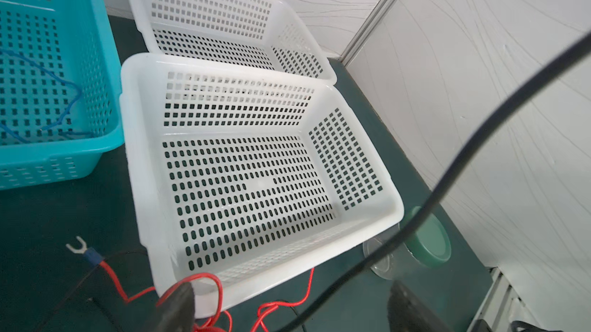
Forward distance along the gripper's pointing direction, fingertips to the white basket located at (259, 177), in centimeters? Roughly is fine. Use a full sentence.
Projected onto the approach axis, the distance from the fingertips to the white basket located at (259, 177) comes to 28 cm.

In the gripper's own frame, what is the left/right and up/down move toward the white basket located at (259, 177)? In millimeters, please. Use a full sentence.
The alignment correction needed for the white basket located at (259, 177) in the tool frame is 45 mm left and 111 mm down.

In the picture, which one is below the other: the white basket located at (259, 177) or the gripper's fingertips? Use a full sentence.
The gripper's fingertips appear below the white basket located at (259, 177) in the picture.

